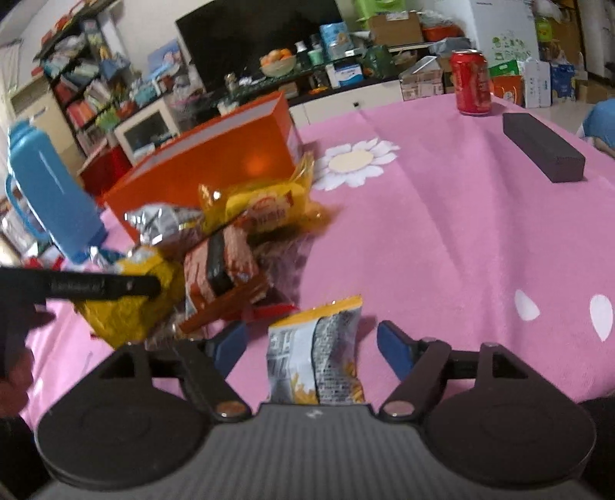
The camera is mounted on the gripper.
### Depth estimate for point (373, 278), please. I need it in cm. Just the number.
20.8

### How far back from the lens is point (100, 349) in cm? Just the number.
24.3

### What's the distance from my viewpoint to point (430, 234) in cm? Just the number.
22.2

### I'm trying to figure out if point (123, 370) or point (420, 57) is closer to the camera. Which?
point (123, 370)

